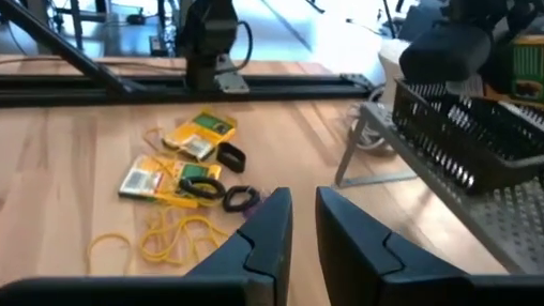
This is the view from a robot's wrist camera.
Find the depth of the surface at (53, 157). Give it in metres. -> 0.459 m
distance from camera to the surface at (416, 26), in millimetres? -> 3317 mm
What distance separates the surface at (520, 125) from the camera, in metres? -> 0.385 m
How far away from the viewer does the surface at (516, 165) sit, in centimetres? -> 31.0 cm
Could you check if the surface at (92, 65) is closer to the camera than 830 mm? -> yes
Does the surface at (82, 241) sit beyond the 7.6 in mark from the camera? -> yes
